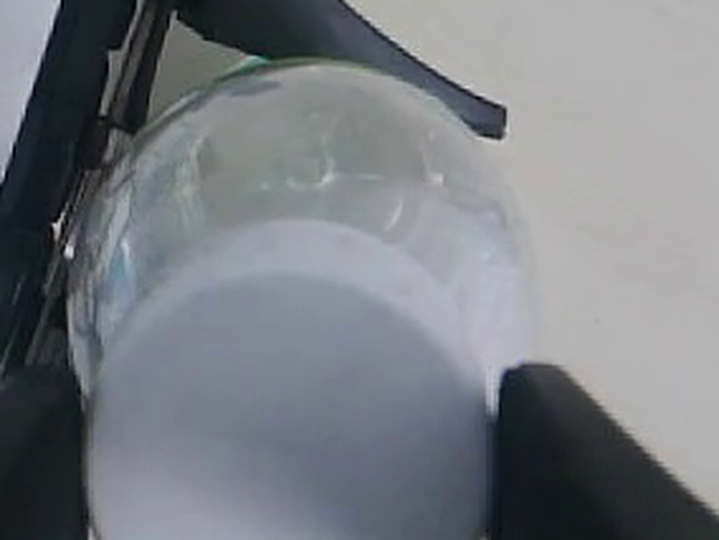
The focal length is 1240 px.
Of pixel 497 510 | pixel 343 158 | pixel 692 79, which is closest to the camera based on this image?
pixel 497 510

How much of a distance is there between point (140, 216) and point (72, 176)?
65mm

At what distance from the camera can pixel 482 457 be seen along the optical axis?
10.7 cm

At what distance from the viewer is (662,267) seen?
0.340 m

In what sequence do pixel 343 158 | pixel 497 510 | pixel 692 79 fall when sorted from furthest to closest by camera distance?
pixel 692 79 > pixel 343 158 > pixel 497 510

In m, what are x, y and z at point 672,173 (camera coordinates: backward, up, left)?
(-0.337, 0.026, -0.083)

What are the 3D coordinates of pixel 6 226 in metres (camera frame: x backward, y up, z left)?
(-0.224, 0.008, 0.064)

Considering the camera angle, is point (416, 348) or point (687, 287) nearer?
point (416, 348)

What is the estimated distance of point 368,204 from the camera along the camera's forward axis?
5.80 inches

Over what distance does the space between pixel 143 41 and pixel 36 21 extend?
6.9 centimetres

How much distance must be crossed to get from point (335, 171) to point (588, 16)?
19.9cm

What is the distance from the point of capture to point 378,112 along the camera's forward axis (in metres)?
0.174

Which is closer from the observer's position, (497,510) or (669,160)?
(497,510)

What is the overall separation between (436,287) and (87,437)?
0.126ft

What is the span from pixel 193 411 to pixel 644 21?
0.246 metres

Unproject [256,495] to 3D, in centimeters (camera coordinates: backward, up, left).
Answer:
(-11.9, -2.1, 1.0)

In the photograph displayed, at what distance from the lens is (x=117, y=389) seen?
0.118 metres

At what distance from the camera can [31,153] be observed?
21.7 cm

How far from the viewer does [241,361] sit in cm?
11.7

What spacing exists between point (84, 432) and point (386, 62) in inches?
6.06

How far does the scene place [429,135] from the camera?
0.175 meters

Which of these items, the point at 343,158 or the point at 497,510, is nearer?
the point at 497,510

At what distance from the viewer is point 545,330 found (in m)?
0.346
